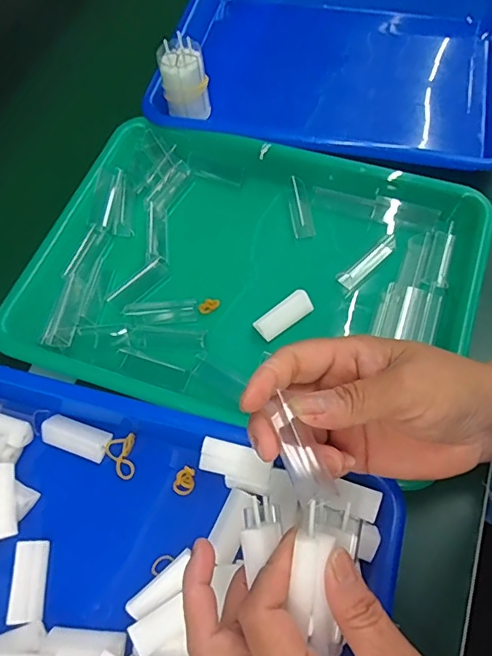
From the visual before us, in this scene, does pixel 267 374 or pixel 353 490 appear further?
pixel 353 490

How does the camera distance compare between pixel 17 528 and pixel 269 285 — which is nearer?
pixel 17 528

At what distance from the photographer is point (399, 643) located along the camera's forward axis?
19.1cm

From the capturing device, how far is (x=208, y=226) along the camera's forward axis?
429 mm

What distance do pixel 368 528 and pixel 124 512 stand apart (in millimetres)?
160

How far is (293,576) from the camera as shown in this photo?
0.202 m

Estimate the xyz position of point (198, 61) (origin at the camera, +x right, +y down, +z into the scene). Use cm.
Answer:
(-4.1, -23.0, 43.1)

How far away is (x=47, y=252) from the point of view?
15.93 inches

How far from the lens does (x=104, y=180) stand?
43.4cm

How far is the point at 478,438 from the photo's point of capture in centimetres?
23.8

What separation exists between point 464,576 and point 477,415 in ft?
0.426

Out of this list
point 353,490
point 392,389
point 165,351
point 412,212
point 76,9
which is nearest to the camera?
point 392,389

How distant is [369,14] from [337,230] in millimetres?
280

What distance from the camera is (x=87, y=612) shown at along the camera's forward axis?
29.7 centimetres

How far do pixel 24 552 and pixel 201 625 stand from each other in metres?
0.153

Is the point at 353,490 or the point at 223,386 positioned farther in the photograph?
the point at 223,386

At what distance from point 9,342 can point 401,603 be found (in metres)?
0.317

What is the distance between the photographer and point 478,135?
45.3cm

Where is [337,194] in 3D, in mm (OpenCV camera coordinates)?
(78, -114, 418)

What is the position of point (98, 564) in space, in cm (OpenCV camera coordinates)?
(-9.5, 15.2, 31.2)

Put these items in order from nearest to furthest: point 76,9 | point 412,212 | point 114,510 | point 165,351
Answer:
point 114,510 < point 165,351 < point 412,212 < point 76,9

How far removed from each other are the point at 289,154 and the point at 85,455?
292 millimetres

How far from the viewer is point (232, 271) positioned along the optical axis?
0.403 metres
